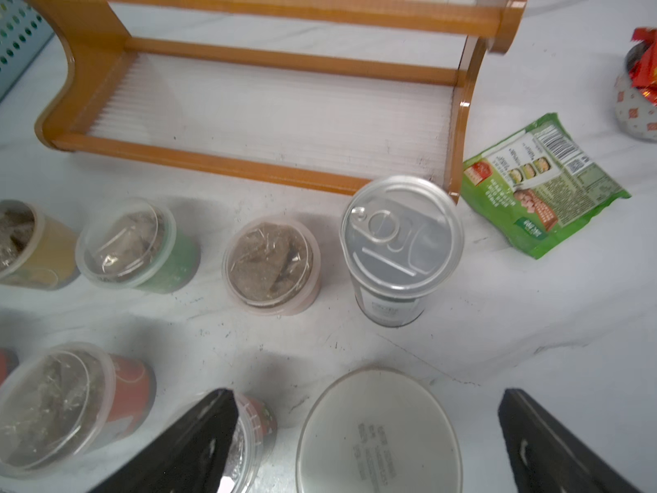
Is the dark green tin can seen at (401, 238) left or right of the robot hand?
Confirmed: right.

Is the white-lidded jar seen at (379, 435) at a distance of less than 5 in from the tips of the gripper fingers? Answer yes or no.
yes

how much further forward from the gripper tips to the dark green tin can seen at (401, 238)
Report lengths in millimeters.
It's 85 mm.

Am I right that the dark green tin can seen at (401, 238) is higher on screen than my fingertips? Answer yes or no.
Yes.

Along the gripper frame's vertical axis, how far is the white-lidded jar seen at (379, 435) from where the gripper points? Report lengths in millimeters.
Move 51 mm down.

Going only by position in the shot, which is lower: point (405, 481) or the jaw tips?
Point (405, 481) is lower in the shot.

